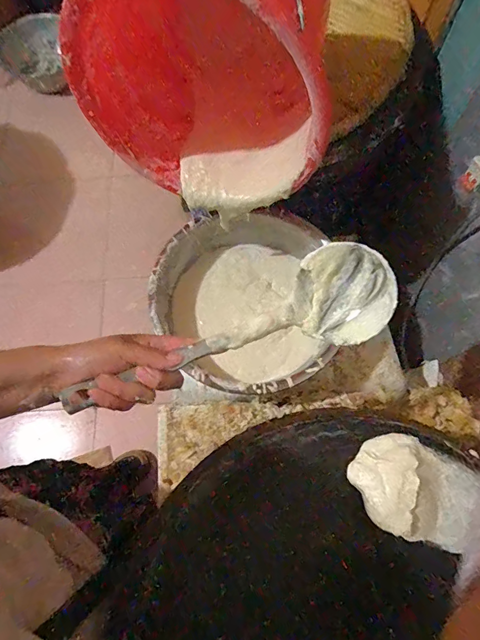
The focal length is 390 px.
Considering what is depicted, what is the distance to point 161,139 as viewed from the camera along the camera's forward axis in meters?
0.65

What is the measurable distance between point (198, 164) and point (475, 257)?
1.875ft

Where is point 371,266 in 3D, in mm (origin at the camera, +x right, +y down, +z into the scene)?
(142, -58, 416)

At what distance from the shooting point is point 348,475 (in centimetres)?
46.9

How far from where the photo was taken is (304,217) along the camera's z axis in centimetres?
89.0

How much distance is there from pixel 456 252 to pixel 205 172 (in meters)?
0.55

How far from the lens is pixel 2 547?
17.55 inches

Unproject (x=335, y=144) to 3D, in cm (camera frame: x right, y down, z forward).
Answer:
(19.5, -35.8, 78.6)

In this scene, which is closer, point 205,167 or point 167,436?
point 205,167

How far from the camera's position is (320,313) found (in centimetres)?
45.6

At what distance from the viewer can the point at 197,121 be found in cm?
67.3

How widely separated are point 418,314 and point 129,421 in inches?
40.15

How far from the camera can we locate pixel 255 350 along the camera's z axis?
786mm

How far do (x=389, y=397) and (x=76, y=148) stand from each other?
0.73 meters

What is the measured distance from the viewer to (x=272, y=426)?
0.51 m

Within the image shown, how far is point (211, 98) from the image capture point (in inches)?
25.35

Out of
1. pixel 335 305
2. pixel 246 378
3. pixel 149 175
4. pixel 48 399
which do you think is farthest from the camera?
pixel 246 378

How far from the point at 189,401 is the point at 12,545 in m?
0.39

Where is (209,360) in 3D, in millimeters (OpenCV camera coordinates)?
(-59, 79, 753)

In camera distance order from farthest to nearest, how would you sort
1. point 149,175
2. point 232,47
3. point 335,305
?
point 149,175
point 232,47
point 335,305

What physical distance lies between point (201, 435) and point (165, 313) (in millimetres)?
258

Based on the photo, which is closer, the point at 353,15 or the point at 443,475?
the point at 443,475

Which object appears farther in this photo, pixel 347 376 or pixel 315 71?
pixel 347 376
